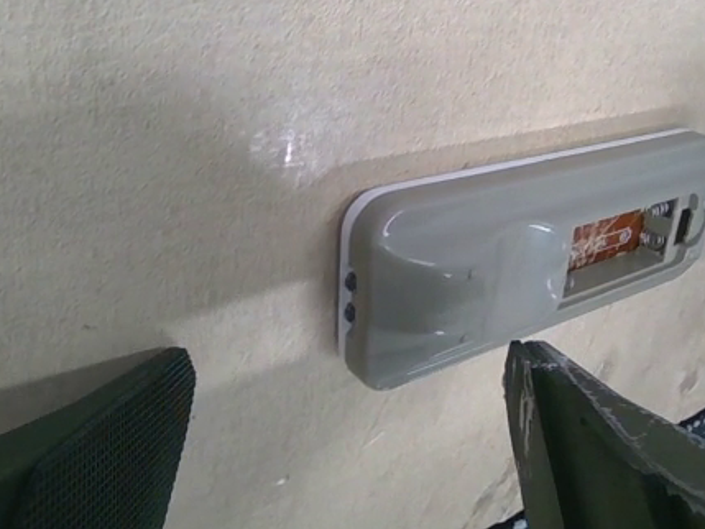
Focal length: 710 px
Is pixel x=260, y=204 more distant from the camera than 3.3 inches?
Yes.
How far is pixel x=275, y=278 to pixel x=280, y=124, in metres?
Close to 0.035 metres.
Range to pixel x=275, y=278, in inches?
I'd say 6.2 inches.
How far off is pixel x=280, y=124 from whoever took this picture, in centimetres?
Close to 14.3 centimetres.
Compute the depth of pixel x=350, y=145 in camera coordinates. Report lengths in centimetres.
About 15.4 centimetres from the camera.
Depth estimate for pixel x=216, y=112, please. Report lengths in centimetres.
13.4 centimetres or so.
